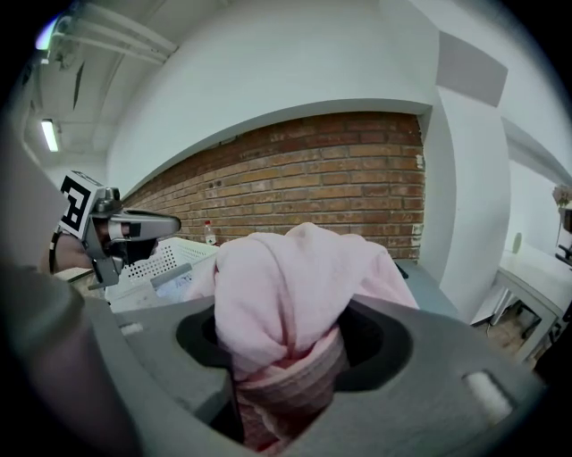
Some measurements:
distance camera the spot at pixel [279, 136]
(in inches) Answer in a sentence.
The distance between the lens and the spot at pixel [279, 136] is 22.9 in.
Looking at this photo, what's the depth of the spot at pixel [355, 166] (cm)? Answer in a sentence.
The spot at pixel [355, 166] is at a depth of 52.1 cm.
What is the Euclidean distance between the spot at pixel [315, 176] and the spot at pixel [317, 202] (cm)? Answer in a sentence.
A string stretched from the spot at pixel [315, 176] to the spot at pixel [317, 202] would measure 11.8 cm.
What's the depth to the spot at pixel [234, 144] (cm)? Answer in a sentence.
Along the camera's viewing axis, the spot at pixel [234, 144] is 65.9 cm out.
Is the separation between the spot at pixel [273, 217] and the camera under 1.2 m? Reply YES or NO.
YES.
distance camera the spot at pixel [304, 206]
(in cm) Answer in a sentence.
From where the picture was taken, the spot at pixel [304, 206] is about 62.8 cm away.
